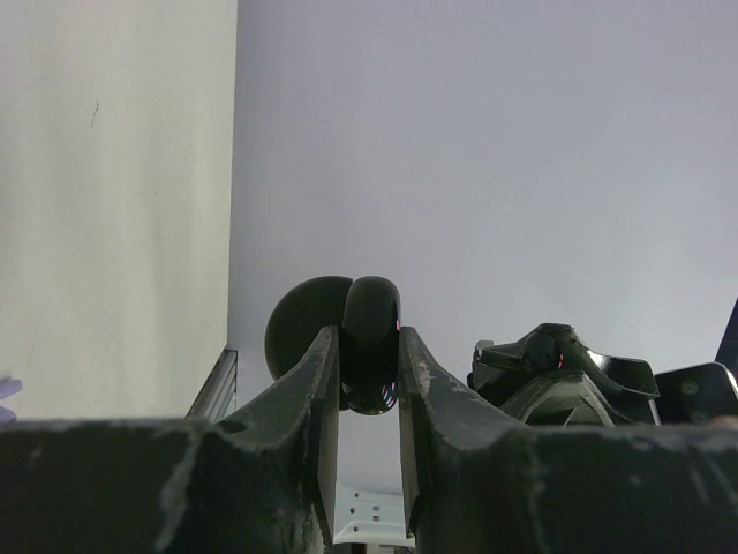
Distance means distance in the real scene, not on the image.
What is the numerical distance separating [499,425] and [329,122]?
660 millimetres

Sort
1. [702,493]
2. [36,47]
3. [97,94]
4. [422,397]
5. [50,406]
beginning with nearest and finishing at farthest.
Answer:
[702,493]
[422,397]
[36,47]
[50,406]
[97,94]

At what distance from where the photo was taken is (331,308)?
0.171 m

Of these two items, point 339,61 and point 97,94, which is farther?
point 339,61

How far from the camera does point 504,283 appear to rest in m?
0.765

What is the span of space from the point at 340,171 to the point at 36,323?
523mm

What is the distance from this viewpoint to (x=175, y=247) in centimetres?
41.9

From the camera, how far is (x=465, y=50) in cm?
66.5

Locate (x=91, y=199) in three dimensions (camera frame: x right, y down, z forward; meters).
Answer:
(-0.167, -0.045, 0.262)

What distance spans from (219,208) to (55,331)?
0.360 meters

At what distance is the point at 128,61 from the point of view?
292mm

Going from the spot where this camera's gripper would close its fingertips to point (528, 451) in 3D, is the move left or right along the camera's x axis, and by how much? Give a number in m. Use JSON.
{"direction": "right", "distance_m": 0.016}

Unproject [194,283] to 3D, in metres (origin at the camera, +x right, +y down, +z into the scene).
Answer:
(-0.199, 0.008, 0.491)

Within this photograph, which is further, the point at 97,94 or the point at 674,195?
the point at 674,195

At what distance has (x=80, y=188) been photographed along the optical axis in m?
0.249

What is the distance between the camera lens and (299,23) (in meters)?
0.636

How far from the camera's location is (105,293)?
0.289 metres

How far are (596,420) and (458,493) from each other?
6.24 inches

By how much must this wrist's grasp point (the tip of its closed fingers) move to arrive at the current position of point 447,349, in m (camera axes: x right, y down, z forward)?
(0.128, 0.109, 0.640)

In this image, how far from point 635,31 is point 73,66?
759 mm

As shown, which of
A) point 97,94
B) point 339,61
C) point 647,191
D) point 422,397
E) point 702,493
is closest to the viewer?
point 702,493

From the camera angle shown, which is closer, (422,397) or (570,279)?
(422,397)

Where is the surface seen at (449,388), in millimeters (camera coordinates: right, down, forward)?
(15, 23, 94)

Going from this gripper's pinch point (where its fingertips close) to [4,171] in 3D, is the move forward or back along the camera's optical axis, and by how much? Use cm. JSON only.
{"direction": "forward", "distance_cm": 4.1}

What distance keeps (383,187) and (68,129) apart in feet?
1.671

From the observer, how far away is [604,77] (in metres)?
0.692

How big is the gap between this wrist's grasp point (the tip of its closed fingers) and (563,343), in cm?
8.4
